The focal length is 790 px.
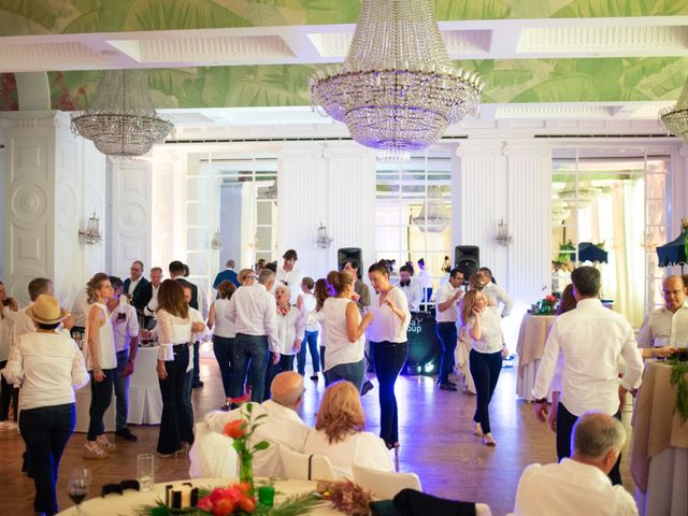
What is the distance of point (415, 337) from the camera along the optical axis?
11.8 meters

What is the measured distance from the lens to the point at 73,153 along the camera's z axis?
39.2 feet

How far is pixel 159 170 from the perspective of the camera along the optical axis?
50.0 feet

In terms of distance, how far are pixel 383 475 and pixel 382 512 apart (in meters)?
0.29

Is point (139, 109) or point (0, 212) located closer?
point (139, 109)

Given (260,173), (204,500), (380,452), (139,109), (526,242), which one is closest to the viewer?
(204,500)

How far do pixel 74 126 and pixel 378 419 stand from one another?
198 inches

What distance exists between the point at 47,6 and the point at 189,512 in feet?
20.1

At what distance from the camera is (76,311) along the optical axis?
26.0 ft

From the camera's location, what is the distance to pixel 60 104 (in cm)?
1113

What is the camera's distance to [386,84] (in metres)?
5.64

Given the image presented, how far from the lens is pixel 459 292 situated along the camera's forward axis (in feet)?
34.1

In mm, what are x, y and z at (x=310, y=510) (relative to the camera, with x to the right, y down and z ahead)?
(-133, 991, 3098)

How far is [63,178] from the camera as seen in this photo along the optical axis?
1173 cm

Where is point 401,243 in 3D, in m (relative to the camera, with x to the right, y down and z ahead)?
(1.12, -0.28, 15.41)

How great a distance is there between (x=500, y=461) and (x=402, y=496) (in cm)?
414

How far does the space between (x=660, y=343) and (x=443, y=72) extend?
2853mm

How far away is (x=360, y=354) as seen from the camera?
21.5ft

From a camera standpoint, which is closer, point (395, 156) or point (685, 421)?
point (685, 421)

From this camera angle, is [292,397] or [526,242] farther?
[526,242]

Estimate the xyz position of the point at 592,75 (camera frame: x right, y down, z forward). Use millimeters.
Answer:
(3278, -2400, 10383)

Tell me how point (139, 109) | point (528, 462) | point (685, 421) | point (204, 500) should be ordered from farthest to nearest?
point (139, 109) > point (528, 462) > point (685, 421) > point (204, 500)

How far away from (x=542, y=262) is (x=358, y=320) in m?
8.42
